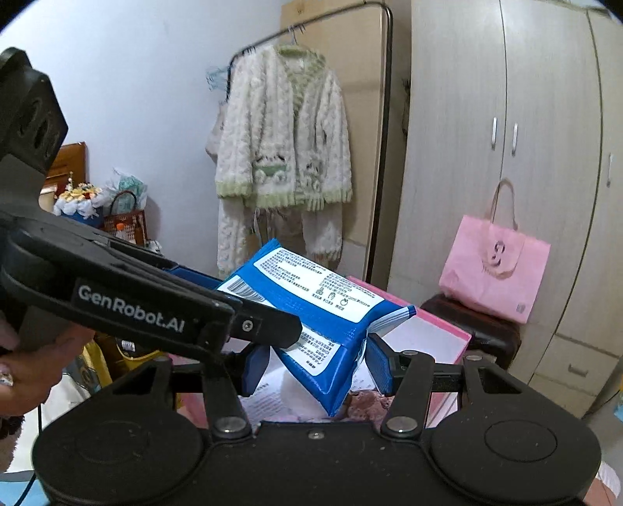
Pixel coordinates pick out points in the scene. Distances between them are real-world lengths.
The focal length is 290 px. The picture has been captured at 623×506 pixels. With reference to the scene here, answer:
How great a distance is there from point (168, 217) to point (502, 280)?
1.51m

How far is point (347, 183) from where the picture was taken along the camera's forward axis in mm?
1132

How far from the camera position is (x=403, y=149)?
1123 mm

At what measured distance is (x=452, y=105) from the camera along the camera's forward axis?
30.62 inches

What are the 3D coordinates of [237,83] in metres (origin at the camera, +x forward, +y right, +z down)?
(0.830, -0.269, -0.672)

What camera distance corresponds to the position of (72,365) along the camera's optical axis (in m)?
0.62

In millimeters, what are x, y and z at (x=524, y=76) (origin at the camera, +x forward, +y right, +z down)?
(573, 671, -638)

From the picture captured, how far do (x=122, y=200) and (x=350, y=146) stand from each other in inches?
41.73

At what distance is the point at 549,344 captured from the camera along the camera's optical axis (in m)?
0.77

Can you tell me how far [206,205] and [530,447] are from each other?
5.484 feet

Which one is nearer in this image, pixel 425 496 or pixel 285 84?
pixel 425 496

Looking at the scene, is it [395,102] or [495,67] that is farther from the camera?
[395,102]

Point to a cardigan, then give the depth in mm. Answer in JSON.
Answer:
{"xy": [282, 148], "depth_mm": 963}

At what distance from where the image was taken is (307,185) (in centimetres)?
109.2

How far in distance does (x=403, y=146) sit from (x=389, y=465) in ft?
4.09

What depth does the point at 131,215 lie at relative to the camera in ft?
3.73

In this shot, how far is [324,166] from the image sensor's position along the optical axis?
1117 mm

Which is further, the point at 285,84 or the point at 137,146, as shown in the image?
the point at 137,146

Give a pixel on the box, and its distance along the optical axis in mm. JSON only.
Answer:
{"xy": [448, 331], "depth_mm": 337}
